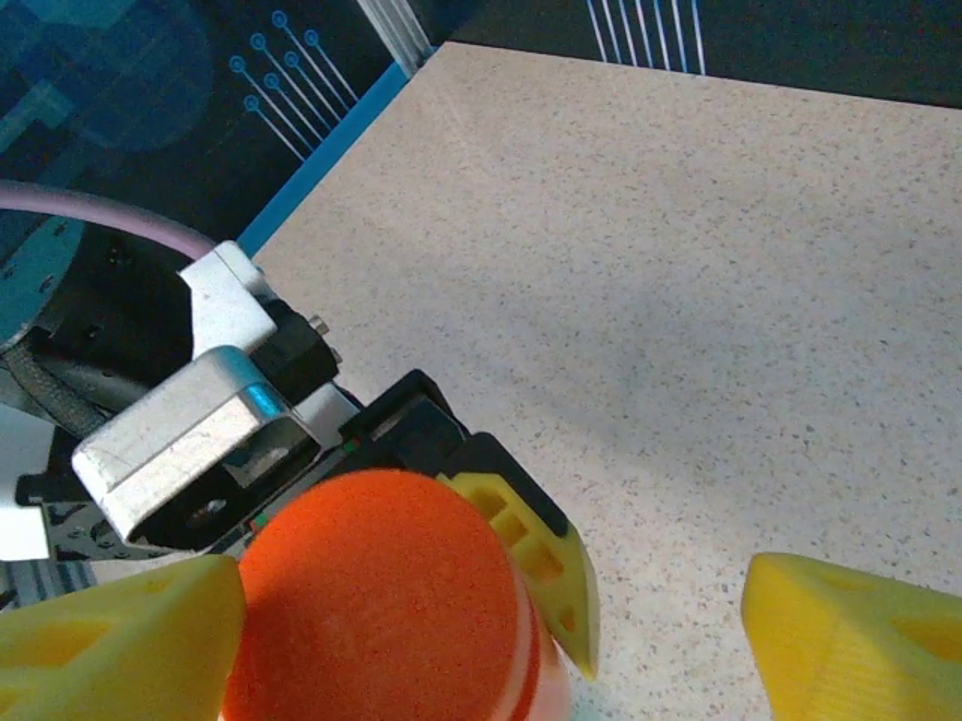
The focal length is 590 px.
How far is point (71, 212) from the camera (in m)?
0.15
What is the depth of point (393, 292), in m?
0.56
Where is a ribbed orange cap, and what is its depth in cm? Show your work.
Location: (385, 615)
Edges: (247, 595), (522, 595)
Size in pixels = 522 - 247 = 275 px
True size ~ 4.5 cm
Distance from the camera = focal length * true size / size in pixels = 590 * 4.5 / 275 = 9.7 cm
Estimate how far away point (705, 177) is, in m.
0.46
